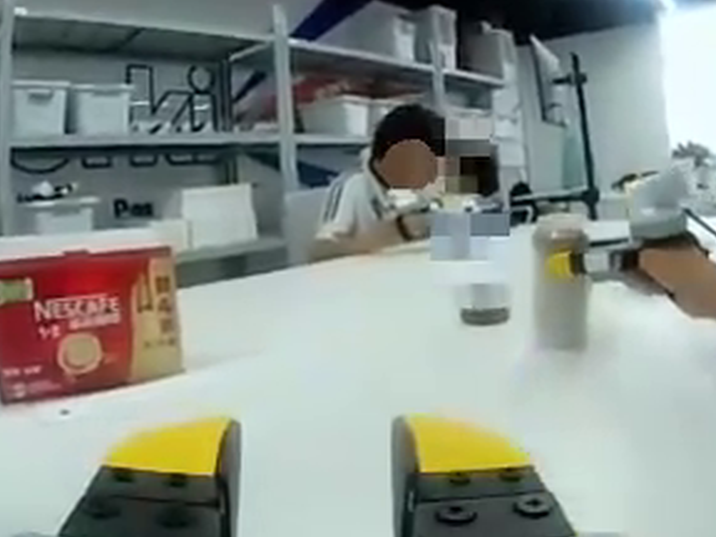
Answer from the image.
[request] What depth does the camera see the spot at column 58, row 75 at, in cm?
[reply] 233.4
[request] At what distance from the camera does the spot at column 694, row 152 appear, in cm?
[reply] 323.4
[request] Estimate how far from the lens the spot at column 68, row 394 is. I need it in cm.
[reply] 54.9
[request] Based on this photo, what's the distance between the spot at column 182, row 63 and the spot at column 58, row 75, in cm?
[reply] 81.3
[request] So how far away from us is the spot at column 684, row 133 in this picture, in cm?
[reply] 470.9
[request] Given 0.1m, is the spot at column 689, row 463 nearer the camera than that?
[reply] No.
